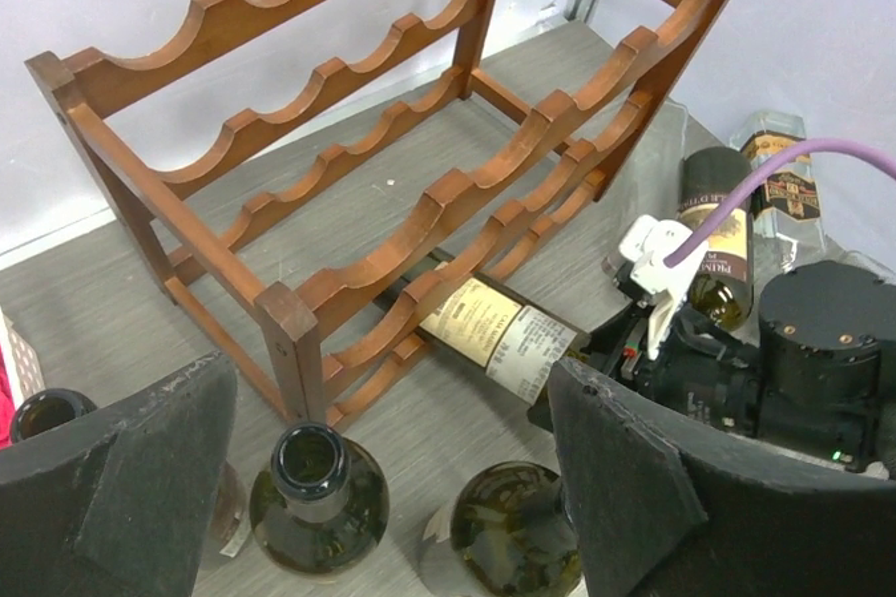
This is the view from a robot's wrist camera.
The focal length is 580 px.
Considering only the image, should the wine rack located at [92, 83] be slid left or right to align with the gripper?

right

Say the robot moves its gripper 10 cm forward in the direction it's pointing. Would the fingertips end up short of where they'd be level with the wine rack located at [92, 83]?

yes

